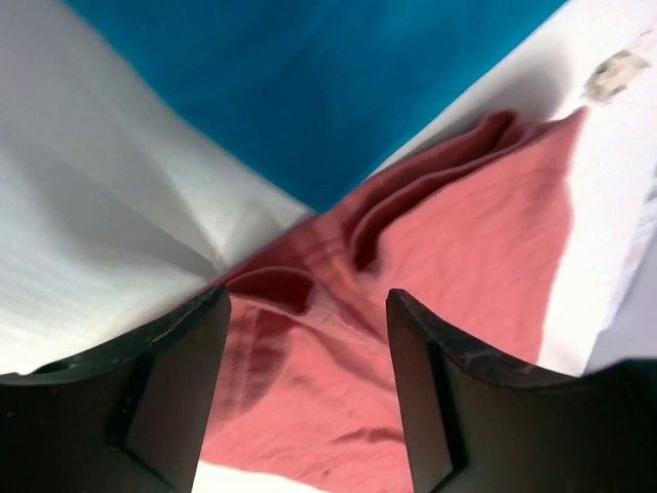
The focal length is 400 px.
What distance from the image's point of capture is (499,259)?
0.222 m

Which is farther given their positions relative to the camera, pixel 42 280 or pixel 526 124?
pixel 526 124

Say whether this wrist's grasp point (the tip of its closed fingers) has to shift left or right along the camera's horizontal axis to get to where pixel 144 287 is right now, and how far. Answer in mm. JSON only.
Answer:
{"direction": "left", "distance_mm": 58}

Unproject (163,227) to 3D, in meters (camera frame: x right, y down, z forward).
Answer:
(-0.051, -0.007, 0.130)

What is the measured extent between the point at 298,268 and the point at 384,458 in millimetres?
343

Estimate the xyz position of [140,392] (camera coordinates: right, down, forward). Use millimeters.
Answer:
(-36, 29, 81)

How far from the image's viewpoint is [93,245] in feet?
0.407

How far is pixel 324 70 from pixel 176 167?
0.192 ft

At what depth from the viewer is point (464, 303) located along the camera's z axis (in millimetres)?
245

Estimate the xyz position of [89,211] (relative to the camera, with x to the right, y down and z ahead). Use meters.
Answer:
(-0.067, -0.011, 0.116)

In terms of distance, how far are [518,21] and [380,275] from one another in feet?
0.323

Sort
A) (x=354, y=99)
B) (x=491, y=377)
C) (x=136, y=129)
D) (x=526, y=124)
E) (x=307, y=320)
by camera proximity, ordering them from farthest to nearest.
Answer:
1. (x=307, y=320)
2. (x=526, y=124)
3. (x=136, y=129)
4. (x=354, y=99)
5. (x=491, y=377)

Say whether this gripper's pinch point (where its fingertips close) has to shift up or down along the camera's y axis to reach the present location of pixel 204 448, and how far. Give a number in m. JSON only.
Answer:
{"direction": "down", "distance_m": 0.087}

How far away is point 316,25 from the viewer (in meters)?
0.075

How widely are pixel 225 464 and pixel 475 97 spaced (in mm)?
232

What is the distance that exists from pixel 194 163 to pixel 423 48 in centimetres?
7.1

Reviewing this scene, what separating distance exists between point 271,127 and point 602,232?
28.7 cm

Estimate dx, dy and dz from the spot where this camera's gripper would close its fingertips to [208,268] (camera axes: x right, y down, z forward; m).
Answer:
(-0.036, -0.010, 0.000)

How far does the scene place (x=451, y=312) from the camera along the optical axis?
9.69 inches

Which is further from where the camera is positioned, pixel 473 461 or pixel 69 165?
pixel 69 165

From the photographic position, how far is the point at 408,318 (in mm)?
115

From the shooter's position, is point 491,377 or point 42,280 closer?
point 491,377

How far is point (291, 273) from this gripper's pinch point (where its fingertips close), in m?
0.018

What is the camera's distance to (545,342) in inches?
16.24

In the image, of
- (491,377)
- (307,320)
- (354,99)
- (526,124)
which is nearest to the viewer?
(491,377)

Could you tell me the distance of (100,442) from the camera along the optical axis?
0.067 meters

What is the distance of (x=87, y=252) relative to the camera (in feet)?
0.408
